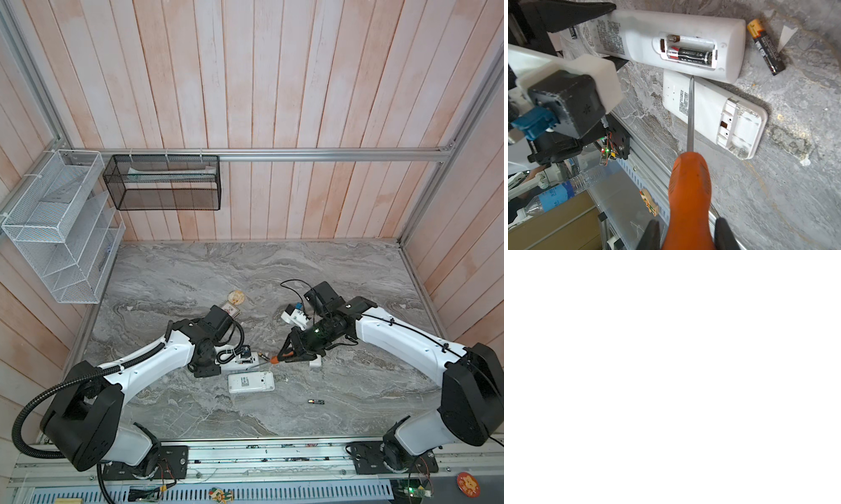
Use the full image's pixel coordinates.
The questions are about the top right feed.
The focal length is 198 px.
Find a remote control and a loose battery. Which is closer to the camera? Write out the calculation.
Remote control: at (640, 38), depth ≈ 19.6 cm
Loose battery: at (766, 46), depth ≈ 14.8 cm
Depths: 14.8 < 19.6
Answer: loose battery
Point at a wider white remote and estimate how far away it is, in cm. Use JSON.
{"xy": [716, 115], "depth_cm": 19.3}
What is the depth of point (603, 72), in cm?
12.8
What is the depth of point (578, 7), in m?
0.174
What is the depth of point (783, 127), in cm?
16.7
